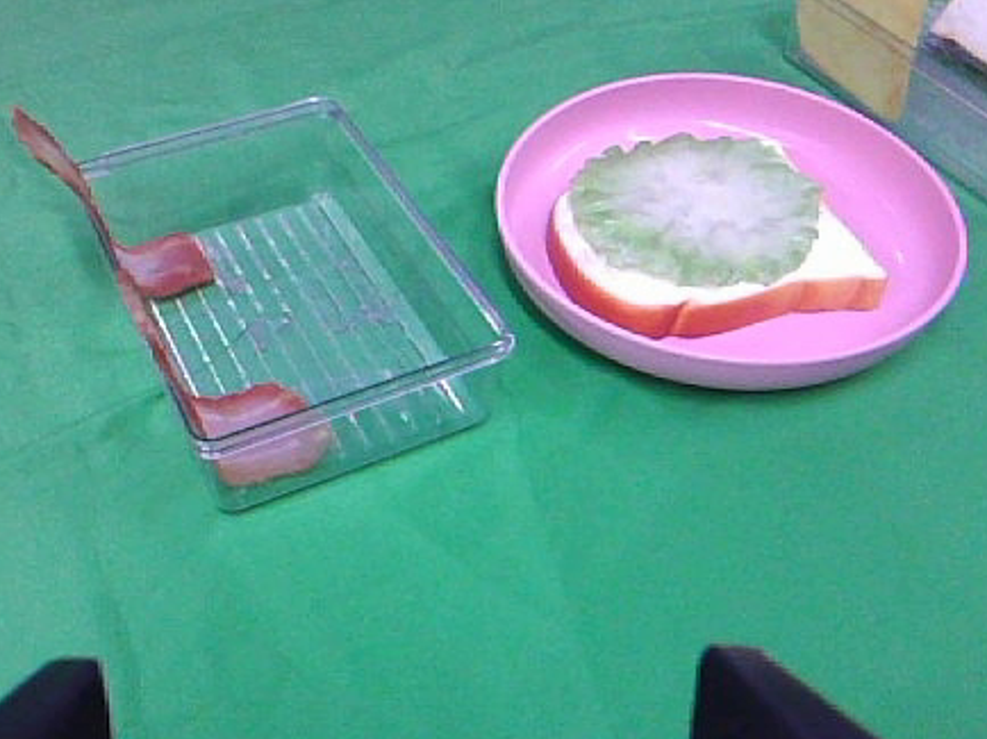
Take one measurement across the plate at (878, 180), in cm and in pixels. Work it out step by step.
Actual size ≈ 20.8 cm
Edges: (501, 231), (965, 231)
Size in pixels = 965 − 501 = 464 px
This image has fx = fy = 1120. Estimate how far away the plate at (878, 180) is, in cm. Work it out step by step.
Distance = focal length × actual size / size in pixels = 1120 × 20.8 / 464 = 50.2 cm
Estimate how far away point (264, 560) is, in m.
0.43
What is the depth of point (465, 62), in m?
0.66
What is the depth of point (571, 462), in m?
0.46
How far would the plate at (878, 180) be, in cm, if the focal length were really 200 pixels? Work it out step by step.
Distance = focal length × actual size / size in pixels = 200 × 20.8 / 464 = 9.0 cm
